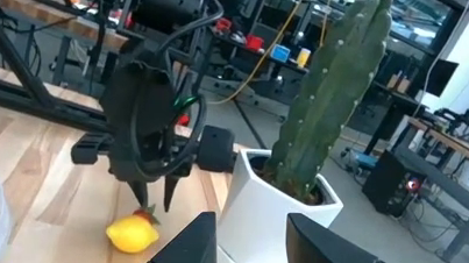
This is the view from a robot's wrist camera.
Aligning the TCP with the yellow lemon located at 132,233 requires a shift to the left.
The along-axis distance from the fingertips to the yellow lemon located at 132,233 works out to 28 cm.
